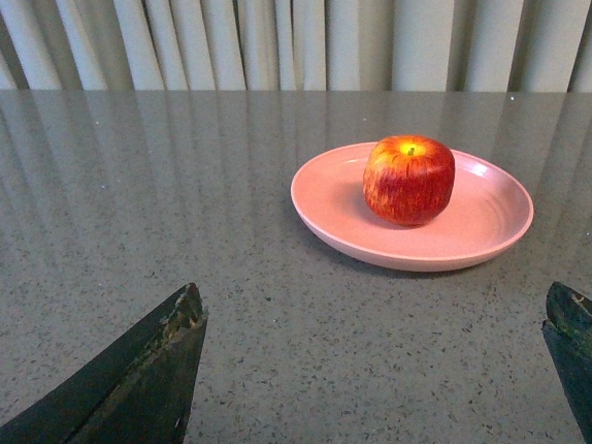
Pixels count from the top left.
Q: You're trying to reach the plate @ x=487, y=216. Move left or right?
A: Relative to the gripper, the plate @ x=487, y=216 is on the right.
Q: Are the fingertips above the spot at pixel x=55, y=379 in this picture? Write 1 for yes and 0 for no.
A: 1.
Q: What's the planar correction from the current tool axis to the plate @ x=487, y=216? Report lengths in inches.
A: The sideways and vertical offset from the gripper's axis to the plate @ x=487, y=216 is 4.8 in right and 4.4 in down.
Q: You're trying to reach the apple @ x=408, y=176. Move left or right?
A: Relative to the gripper, the apple @ x=408, y=176 is on the right.
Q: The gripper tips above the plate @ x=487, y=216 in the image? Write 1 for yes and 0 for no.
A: 0.
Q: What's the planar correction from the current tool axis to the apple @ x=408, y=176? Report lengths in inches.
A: To center the apple @ x=408, y=176 on the tool axis, the gripper moves 1.9 in right and 2.4 in down.
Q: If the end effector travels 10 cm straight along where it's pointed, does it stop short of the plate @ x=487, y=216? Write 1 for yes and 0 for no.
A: 1
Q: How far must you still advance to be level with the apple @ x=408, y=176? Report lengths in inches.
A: Depth-wise, along the approach, the apple @ x=408, y=176 lies in front of the fingers by 7.3 in.
